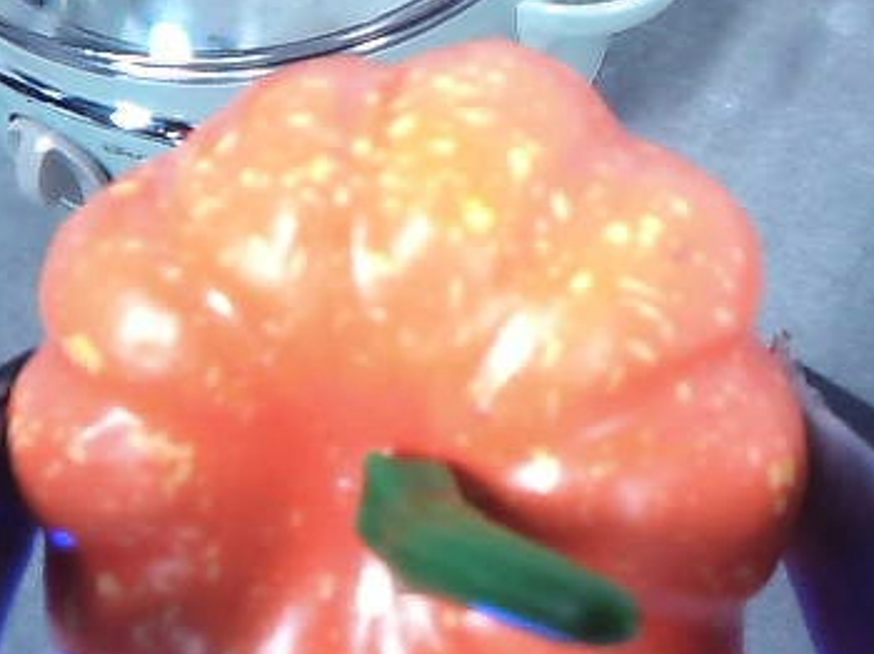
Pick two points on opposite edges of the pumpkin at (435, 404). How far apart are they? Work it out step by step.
Physical size: about 6.7 cm
Edge pixels: (11, 404), (797, 404)
Size in pixels = 797 - 11 = 786 px
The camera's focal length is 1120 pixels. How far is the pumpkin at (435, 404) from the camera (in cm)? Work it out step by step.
Distance from the camera = focal length * physical size / size in pixels = 1120 * 6.7 / 786 = 9.5 cm
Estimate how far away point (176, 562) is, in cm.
8.7
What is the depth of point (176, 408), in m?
0.09
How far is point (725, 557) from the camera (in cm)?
8.9
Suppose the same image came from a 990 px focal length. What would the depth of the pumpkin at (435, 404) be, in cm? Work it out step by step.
Distance from the camera = focal length * physical size / size in pixels = 990 * 6.7 / 786 = 8.4 cm
